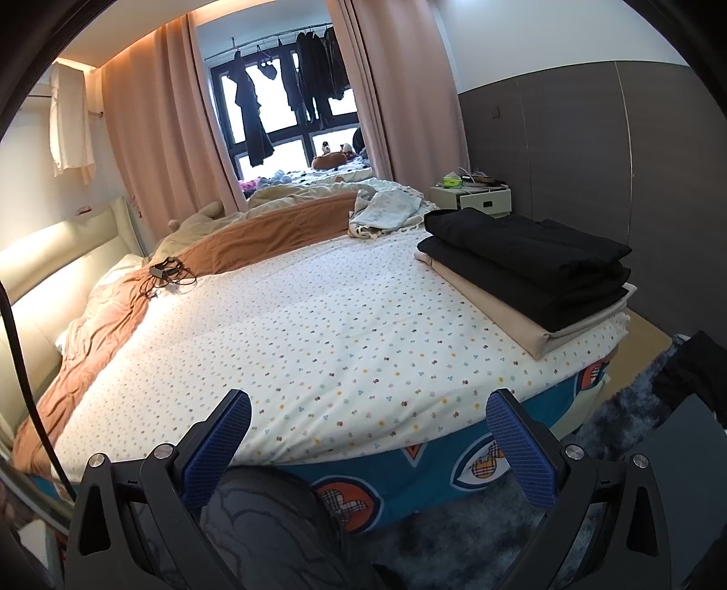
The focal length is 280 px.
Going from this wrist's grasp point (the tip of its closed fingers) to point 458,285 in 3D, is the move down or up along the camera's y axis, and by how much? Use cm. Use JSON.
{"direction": "up", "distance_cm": 9.0}

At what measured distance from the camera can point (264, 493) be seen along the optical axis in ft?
0.916

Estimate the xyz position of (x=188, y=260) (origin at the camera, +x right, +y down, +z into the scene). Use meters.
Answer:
(-0.785, -0.232, 1.036)

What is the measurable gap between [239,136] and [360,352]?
280.3cm

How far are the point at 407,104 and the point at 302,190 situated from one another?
1025 millimetres

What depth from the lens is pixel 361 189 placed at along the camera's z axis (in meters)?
1.210

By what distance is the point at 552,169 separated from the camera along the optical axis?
3.677ft

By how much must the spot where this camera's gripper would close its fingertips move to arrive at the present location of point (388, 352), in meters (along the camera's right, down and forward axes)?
(0.030, 0.024, 0.291)

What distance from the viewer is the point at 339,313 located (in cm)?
54.9

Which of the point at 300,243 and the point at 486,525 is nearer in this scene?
the point at 486,525

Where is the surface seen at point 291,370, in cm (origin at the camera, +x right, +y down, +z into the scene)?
(-12.2, 9.2, 43.2)

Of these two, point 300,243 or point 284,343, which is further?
point 300,243

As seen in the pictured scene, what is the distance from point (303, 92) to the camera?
1.692 meters

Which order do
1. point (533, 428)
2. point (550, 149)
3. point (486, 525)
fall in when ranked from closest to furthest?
point (533, 428), point (486, 525), point (550, 149)

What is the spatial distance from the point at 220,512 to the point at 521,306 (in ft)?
1.568

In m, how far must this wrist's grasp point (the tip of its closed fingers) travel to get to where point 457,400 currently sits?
0.245

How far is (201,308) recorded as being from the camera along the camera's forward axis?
0.785 meters

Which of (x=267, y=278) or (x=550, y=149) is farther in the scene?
(x=550, y=149)

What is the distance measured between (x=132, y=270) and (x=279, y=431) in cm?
174.7

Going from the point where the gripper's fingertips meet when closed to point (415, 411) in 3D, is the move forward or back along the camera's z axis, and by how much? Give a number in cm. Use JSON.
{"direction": "forward", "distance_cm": 20.4}

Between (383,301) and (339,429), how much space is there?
289 mm

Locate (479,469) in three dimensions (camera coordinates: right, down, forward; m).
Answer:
(0.198, 0.277, 0.411)

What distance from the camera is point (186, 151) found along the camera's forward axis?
1388 mm

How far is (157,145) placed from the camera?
129.0 cm

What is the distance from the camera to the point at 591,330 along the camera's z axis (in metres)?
0.362

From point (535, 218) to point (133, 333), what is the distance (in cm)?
211.3

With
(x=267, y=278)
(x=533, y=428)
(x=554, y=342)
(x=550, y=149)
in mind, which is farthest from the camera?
(x=550, y=149)
